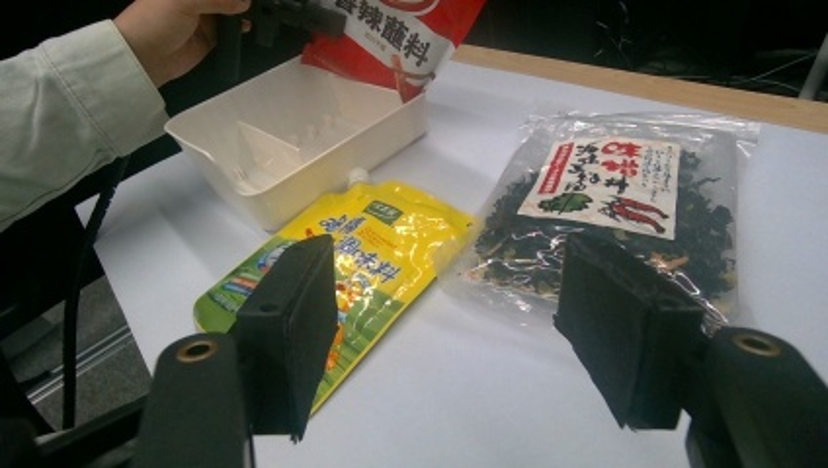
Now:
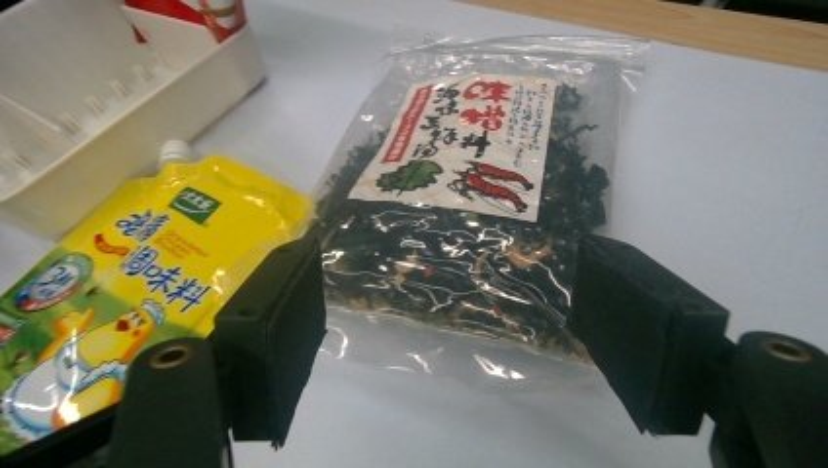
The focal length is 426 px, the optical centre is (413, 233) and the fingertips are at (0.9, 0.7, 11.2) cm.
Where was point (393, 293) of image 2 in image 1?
[557, 282]
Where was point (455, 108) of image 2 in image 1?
[596, 159]
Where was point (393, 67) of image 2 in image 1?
[536, 129]
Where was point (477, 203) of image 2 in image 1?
[623, 224]
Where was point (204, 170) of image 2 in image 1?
[386, 190]
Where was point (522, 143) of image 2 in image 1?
[655, 186]
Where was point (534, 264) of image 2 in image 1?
[674, 268]
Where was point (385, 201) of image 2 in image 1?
[548, 218]
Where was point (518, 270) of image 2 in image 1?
[662, 271]
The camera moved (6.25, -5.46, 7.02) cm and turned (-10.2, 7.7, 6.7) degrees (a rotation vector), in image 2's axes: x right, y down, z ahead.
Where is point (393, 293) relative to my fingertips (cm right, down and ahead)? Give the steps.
Same point in image 1: (557, 282)
Lens distortion: small
Without the rotation = (557, 282) rotated by (10.2, -7.7, -6.7) degrees = (496, 192)
Shift in x = 496 - 393 = 103 px
Pixels from centre = 496 - 413 = 83 px
Depth = (focal length * move right - pixels from centre * move ahead) / shift = (426 * 6.25 - 83 * 7.02) / 103 = (2662.5 - 582.66) / 103 = 2079.84 / 103 = 20.2 cm
Right of the camera = (x - centre x) * depth / focal length = (393 - 413) * 20.2 / 426 = -0.9 cm
Down from the camera = (y - centre y) * depth / focal length = (293 - 233) * 20.2 / 426 = 2.8 cm
Offset = (right, down, depth) - fingertips = (-0.9, 2.8, 20.2) - (0.9, 0.7, 11.2) = (-1.8, 2.1, 9.0) cm
Between the fingers? no
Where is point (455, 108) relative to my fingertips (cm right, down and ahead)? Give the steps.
Same point in image 1: (596, 159)
Lens distortion: small
Without the rotation = (596, 159) rotated by (10.2, -7.7, -6.7) degrees = (525, 65)
Shift in x = 525 - 455 = 70 px
Pixels from centre = 525 - 413 = 112 px
Depth = (focal length * move right - pixels from centre * move ahead) / shift = (426 * 6.25 - 112 * 7.02) / 70 = (2662.5 - 786.24) / 70 = 1876.26 / 70 = 26.8 cm
Right of the camera = (x - centre x) * depth / focal length = (455 - 413) * 26.8 / 426 = 2.6 cm
Down from the camera = (y - centre y) * depth / focal length = (108 - 233) * 26.8 / 426 = -7.9 cm
Offset = (right, down, depth) - fingertips = (2.6, -7.9, 26.8) - (0.9, 0.7, 11.2) = (1.7, -8.6, 15.6) cm
Between the fingers? no
